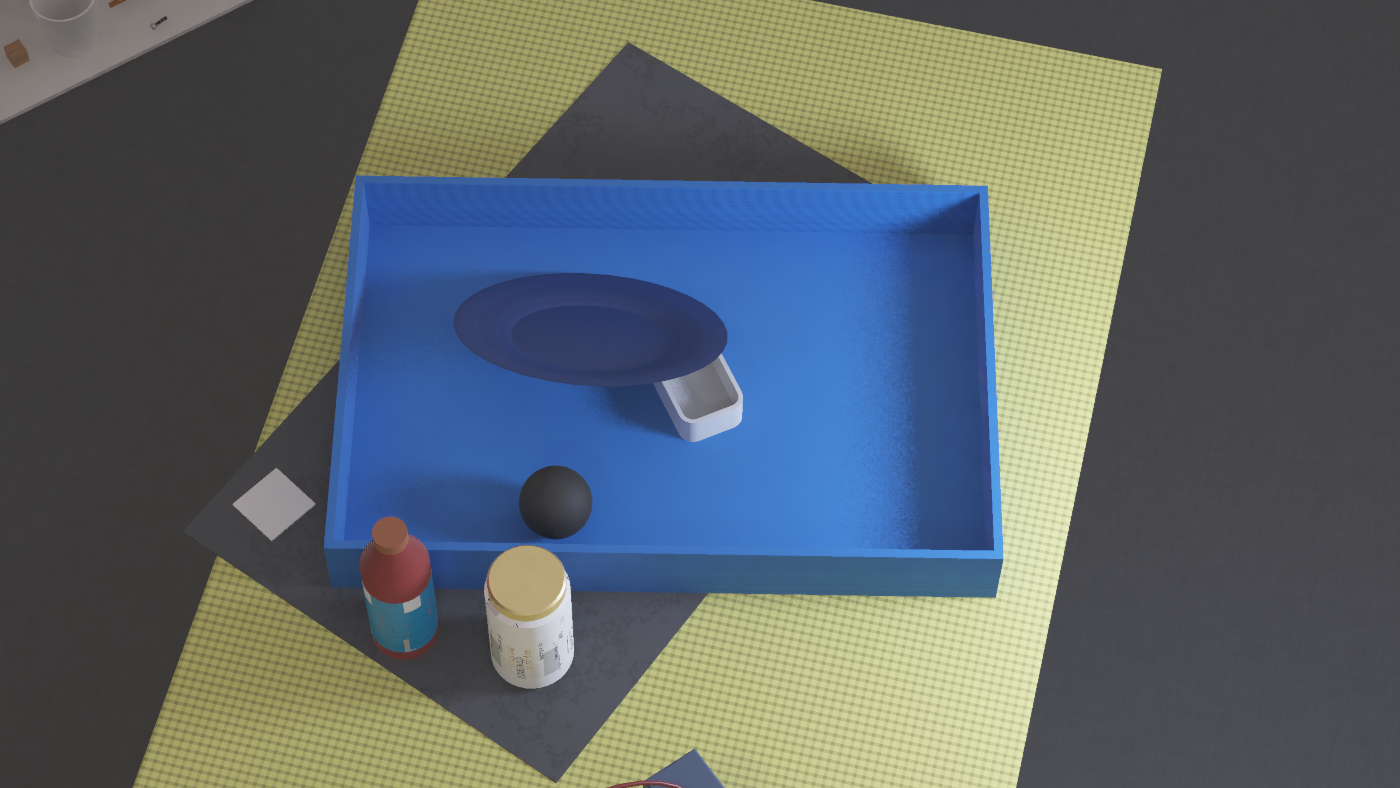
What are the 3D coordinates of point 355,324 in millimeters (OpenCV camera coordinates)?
(-321, -65, 2873)

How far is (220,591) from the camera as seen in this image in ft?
9.131

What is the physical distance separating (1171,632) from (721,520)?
1002 millimetres

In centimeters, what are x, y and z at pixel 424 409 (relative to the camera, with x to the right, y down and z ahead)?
(-25.7, 1.4, 287.8)

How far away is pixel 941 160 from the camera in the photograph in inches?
119.47

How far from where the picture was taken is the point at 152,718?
3.580 metres

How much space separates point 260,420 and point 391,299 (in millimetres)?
889

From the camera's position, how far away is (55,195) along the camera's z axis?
3955mm

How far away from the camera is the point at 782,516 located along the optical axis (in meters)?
2.824

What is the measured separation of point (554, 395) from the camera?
288.7 cm

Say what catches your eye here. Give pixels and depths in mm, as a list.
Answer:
- jar (529, 616): 2615 mm
- tile (274, 504): 2826 mm

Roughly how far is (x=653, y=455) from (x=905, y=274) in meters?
0.313

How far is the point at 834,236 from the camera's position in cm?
298.2

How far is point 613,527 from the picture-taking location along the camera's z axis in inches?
110.87

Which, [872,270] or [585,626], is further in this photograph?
[872,270]

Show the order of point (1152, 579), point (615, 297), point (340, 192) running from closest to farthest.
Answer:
point (615, 297) < point (1152, 579) < point (340, 192)

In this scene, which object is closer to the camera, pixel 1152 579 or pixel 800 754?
pixel 800 754

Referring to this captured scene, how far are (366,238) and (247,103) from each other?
3.717 feet
